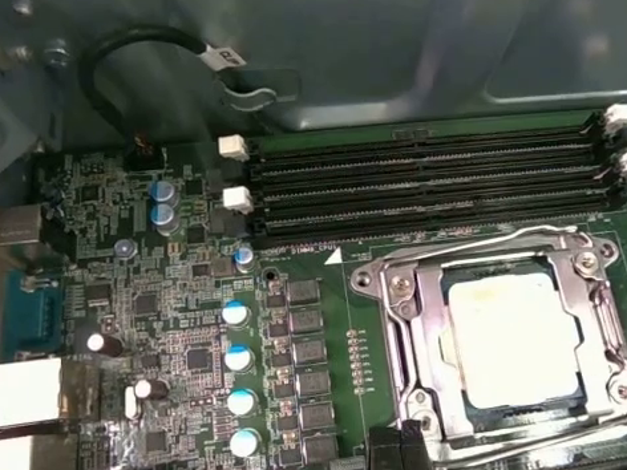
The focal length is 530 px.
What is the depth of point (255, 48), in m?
0.17
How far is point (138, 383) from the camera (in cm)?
16.1
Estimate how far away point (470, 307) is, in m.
0.18
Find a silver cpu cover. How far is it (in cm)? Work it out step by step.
Position in the image: (509, 356)
Opposite edges: (392, 379), (616, 311)
Size in the image = sqrt((616 - 392)**2 + (379 - 311)**2) = 234 px
Actual size ~ 8.4 cm
Distance = focal length * actual size / size in the image = 530 * 8.4 / 234 = 19.0 cm
